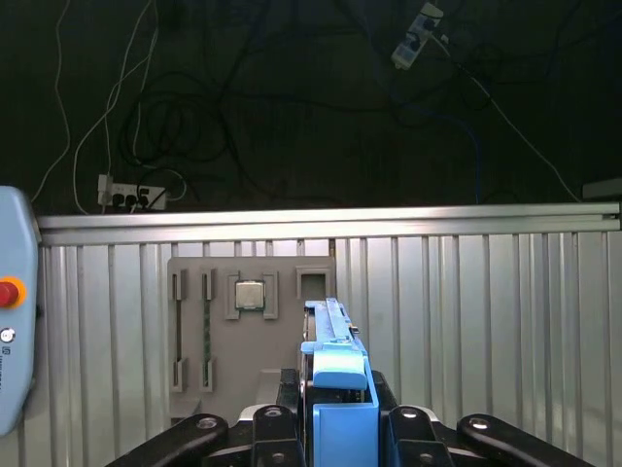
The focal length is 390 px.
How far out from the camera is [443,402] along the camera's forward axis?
49.6cm

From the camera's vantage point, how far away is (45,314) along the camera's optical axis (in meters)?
0.48

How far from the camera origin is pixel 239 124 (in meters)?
1.32

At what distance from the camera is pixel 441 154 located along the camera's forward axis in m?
1.35

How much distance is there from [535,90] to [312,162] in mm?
837

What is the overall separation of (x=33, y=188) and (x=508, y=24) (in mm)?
1762

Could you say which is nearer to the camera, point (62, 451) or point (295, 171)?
point (62, 451)

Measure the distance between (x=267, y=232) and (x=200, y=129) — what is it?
966mm

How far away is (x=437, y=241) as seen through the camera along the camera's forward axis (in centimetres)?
49.6

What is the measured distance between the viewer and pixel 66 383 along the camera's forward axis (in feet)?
1.58

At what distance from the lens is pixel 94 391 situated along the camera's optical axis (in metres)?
0.48

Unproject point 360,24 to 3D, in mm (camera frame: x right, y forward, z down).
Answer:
(171, 1326, -742)

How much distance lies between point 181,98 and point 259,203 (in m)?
0.45

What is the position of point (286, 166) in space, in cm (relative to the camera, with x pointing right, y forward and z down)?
(-8.6, 133.0, -24.8)

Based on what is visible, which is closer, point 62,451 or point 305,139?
point 62,451

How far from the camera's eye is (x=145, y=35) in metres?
1.31

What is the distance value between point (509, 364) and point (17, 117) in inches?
63.87

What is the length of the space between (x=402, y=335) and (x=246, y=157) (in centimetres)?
98.5

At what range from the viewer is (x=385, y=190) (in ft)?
4.41

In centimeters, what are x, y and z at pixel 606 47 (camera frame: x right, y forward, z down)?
(105.7, 135.9, -68.3)

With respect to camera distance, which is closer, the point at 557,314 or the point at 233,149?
the point at 557,314
